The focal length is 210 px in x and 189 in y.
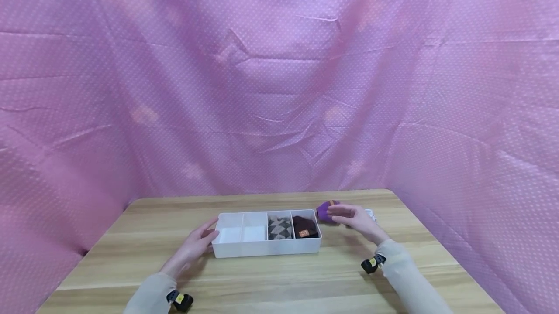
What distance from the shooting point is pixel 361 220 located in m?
0.538

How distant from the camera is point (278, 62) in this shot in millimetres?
583

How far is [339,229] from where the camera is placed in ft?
2.181

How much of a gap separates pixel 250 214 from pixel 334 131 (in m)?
0.410

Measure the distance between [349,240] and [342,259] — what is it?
0.246 feet

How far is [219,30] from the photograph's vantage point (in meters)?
0.526

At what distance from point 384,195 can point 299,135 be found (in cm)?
43.8

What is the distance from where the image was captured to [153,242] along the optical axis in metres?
0.598

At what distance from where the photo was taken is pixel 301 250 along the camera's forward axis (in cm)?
57.2

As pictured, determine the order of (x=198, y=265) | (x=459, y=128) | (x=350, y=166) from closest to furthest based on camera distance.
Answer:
(x=198, y=265), (x=459, y=128), (x=350, y=166)

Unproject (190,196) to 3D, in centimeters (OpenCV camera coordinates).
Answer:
(-35.4, 16.7, 79.7)

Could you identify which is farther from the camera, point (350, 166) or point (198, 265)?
point (350, 166)

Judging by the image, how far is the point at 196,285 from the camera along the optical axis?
0.493 metres

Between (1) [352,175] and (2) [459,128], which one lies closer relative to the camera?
(2) [459,128]

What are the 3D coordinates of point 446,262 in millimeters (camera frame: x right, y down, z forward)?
(435, 310, 560)

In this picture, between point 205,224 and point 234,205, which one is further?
point 234,205

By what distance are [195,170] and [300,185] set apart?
400 mm

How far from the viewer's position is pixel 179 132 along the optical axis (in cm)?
68.6

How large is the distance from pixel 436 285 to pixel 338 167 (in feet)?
1.494

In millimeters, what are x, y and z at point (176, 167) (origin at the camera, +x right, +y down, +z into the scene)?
(-381, 39, 750)

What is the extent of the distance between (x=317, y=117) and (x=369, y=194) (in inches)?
16.52

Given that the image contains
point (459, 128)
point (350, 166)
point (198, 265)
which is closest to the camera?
point (198, 265)

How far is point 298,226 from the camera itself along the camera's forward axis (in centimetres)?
60.6
